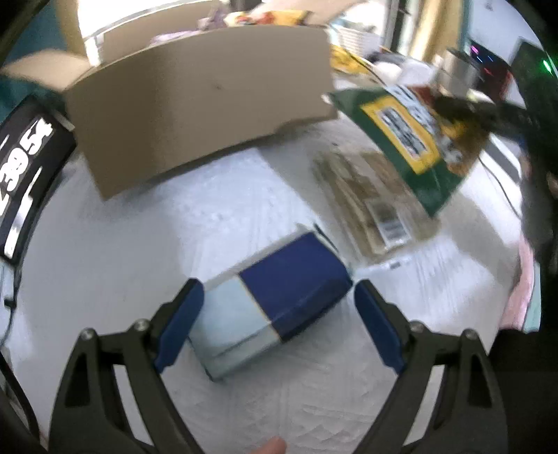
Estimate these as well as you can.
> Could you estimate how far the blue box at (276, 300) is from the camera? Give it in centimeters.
11cm
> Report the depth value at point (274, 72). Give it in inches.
6in
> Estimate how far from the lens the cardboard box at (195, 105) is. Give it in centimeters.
13cm
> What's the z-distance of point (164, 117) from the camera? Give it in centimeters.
12cm
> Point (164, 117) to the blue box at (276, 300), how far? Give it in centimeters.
14cm
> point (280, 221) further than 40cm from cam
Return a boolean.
false
